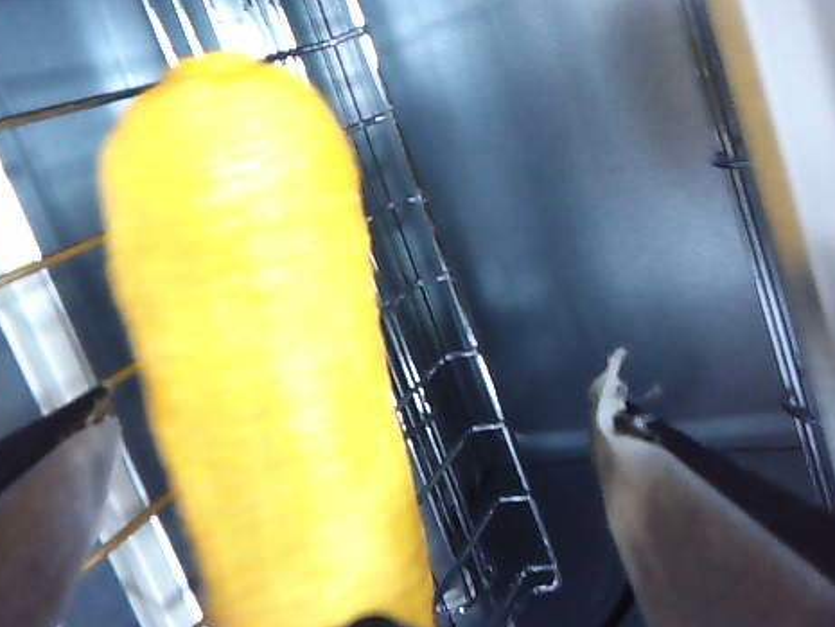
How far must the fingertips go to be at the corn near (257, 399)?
Something like 0.024 meters.

